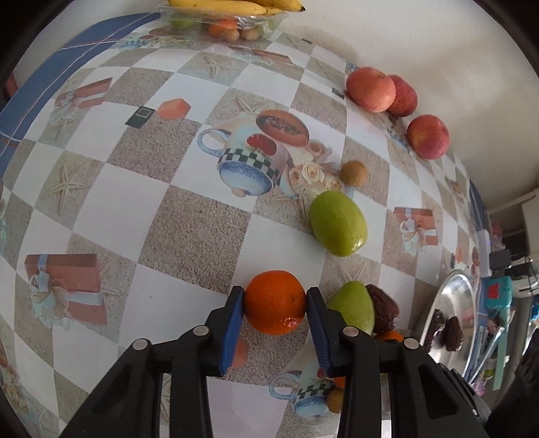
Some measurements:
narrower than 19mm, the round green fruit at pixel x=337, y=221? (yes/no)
no
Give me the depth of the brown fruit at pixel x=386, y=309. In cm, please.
14cm
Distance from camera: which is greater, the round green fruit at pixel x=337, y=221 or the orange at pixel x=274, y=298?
the round green fruit
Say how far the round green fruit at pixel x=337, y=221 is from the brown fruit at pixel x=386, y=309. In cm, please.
8cm
